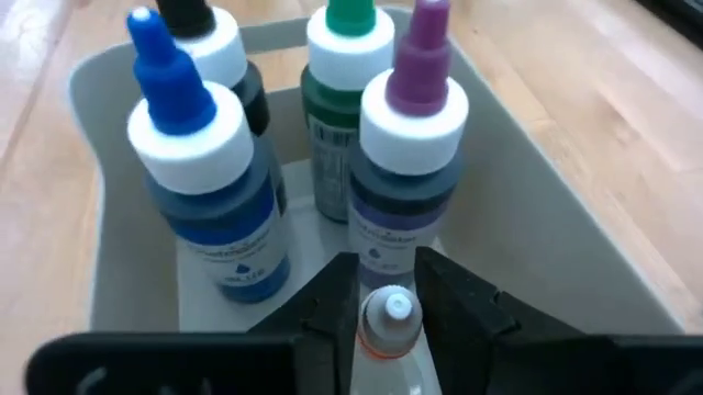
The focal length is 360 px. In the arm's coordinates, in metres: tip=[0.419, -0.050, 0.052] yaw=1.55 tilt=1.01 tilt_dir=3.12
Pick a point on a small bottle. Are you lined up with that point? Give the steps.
Small bottle: pixel (387, 322)
Going straight down, the gripper lands at: (376, 322)
Offset right in the picture ≈ -0.002 m
Offset up in the picture ≈ -0.022 m
Picture right, in the arm's axes = (cos(yaw), sin(yaw)) = (cos(1.55), sin(1.55)) = (0.021, 1.000)
Picture up, in the arm's axes = (-sin(yaw), cos(yaw)) = (-1.000, 0.021)
Move = offset right · picture right + offset up · picture up = -0.002 · (0.021, 1.000) + (-0.022) · (-1.000, 0.021) = (0.022, -0.002) m
Target = tip + move = (0.419, -0.050) + (0.022, -0.002) = (0.441, -0.052) m
Distance to move = √(0.022² + (-0.002)²) = 0.022 m
Lined up (within 0.02 m)? 0.022 ≥ 0.02, so no
